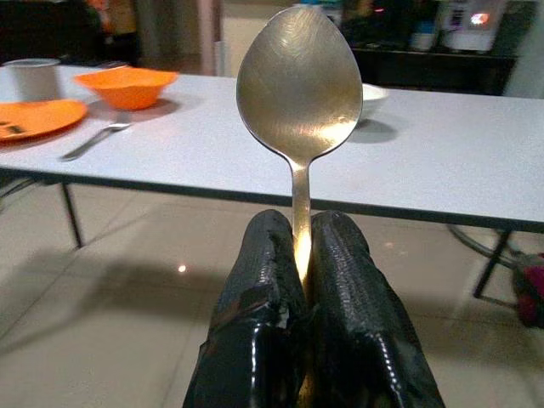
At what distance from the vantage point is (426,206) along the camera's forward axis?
0.388 metres

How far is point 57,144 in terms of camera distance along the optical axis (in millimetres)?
504

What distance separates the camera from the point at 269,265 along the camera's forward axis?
2.70 inches

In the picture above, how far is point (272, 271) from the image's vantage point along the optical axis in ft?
0.220

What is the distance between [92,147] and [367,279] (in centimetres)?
52.1

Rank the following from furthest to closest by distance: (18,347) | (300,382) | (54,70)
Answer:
(18,347) → (54,70) → (300,382)

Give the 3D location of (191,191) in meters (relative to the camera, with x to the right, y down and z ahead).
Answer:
(-0.094, -0.013, 0.407)

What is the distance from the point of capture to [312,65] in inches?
4.80

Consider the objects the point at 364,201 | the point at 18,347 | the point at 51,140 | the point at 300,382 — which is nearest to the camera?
the point at 300,382

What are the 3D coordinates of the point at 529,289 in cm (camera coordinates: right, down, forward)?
(82.1, 27.5, 110.8)

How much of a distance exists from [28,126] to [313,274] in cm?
62.7

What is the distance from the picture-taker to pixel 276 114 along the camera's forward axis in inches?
4.78

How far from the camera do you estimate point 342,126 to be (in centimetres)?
12.1

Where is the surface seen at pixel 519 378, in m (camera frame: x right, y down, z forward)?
(0.668, 0.473, 0.942)

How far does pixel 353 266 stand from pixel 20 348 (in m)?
1.202

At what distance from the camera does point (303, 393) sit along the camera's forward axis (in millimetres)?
68

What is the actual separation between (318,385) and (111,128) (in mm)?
585

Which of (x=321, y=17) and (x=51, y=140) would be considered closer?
(x=321, y=17)

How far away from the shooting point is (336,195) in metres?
0.400

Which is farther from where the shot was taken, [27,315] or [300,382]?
[27,315]

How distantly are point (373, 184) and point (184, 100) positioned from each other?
480mm

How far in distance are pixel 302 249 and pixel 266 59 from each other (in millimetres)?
70

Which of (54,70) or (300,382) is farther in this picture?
(54,70)
